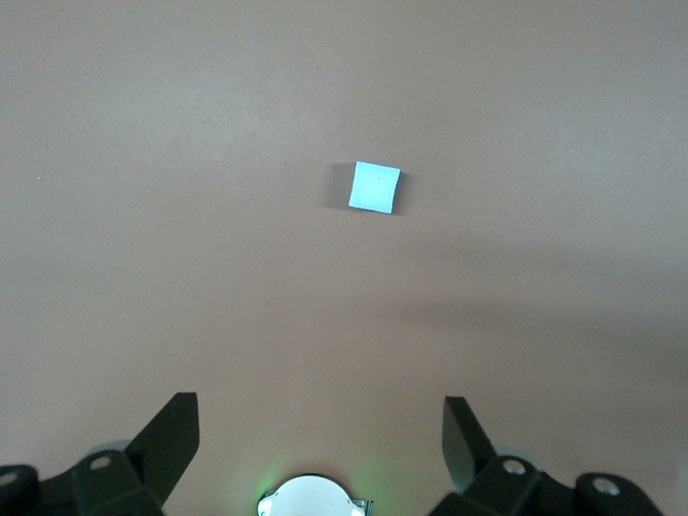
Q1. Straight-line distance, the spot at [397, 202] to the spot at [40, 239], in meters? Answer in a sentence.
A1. As the crow flies, the spot at [397, 202] to the spot at [40, 239] is 0.563 meters.

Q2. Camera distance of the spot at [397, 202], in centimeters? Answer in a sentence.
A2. From the viewpoint of this photo, the spot at [397, 202] is 62.9 centimeters away.

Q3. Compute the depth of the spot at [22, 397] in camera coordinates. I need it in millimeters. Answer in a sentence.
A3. The distance from the camera to the spot at [22, 397] is 710 millimeters.

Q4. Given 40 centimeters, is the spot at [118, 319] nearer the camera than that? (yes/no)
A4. no

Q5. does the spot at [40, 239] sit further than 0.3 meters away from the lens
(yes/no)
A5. yes

